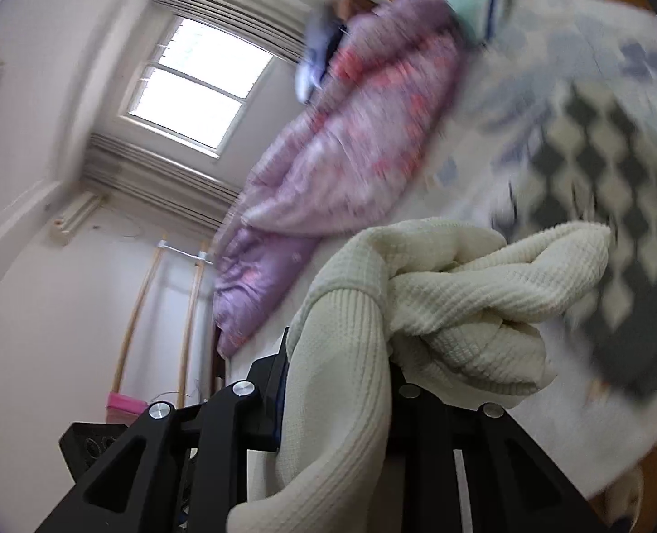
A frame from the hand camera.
What is the depth value of the surface at x=389, y=48 in meters? Use a full sentence.

The camera is separated from the surface at x=389, y=48 by 0.65m.

distance the surface at x=434, y=46 and the surface at x=461, y=159
In meters, please. Tell me briefly.

Straight-line distance, the surface at x=434, y=46 to the surface at x=461, y=159: 0.38m.

At what distance from the camera does the surface at x=206, y=217 appear in meters? Use a full sentence.

The distance between the lens and the surface at x=206, y=217 is 3.49m.

